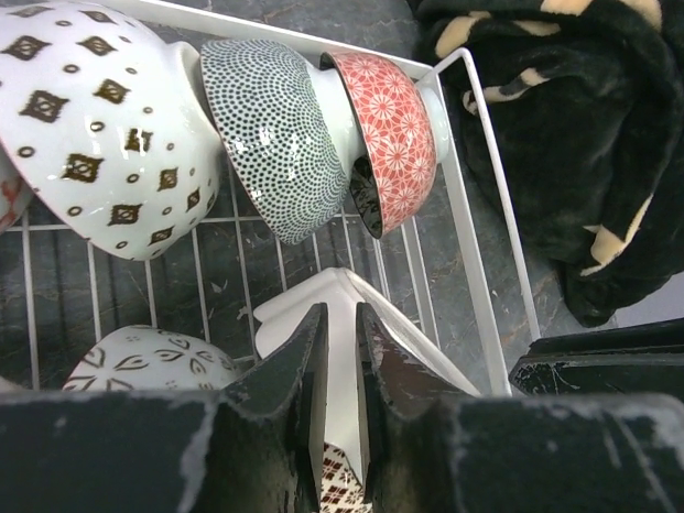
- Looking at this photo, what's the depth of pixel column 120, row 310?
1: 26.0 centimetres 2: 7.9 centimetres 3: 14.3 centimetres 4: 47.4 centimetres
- 1
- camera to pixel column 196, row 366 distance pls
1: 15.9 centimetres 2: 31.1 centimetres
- 1
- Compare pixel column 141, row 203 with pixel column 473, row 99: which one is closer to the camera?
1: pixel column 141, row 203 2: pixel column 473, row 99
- 1
